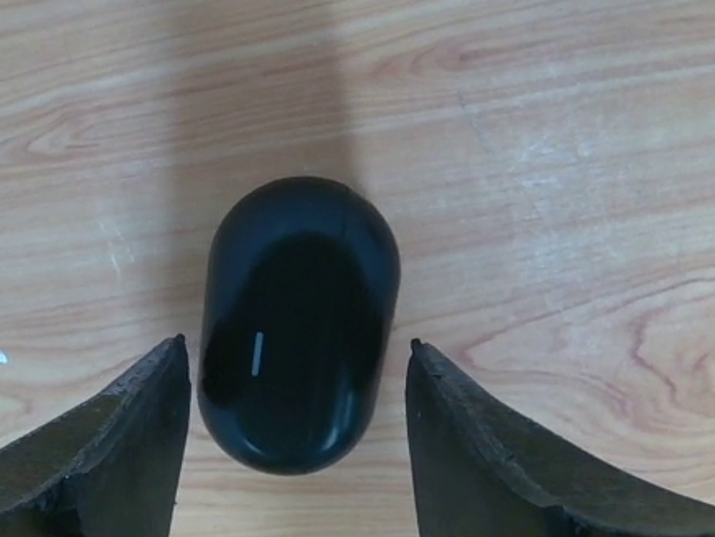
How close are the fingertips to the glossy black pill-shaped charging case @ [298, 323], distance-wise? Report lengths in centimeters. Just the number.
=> 1.3
